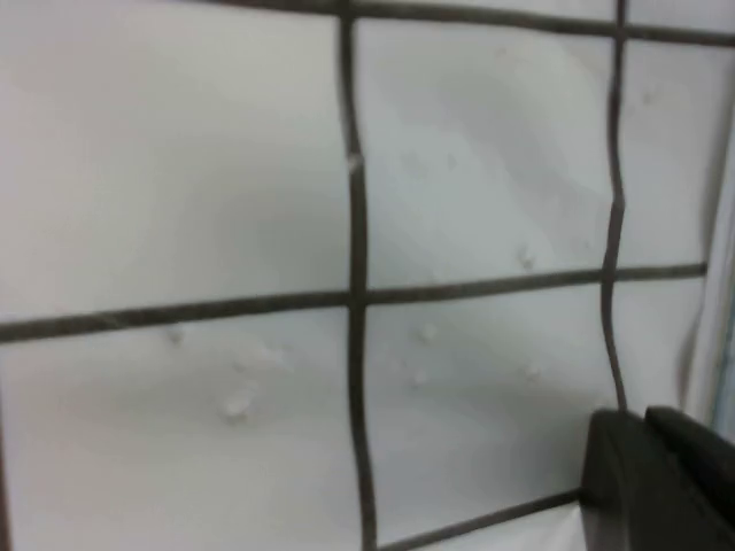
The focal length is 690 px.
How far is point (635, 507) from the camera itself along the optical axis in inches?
3.17

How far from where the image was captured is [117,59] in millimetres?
124

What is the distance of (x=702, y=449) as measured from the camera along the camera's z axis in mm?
95

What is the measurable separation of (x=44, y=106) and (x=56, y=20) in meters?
0.015

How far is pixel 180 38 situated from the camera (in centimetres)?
12.8

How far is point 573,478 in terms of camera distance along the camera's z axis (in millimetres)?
178

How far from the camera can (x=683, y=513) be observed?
8.0 cm

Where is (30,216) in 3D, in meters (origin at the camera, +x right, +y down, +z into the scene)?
(-0.058, -0.012, 0.122)

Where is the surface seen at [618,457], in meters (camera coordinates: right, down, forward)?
(0.036, 0.024, 0.098)

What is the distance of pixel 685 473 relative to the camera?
0.292 ft

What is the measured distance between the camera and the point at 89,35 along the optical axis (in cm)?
12.2

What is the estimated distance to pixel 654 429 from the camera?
0.103 meters

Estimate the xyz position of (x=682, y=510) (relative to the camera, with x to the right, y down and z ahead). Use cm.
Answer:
(3.7, 2.6, 8.1)
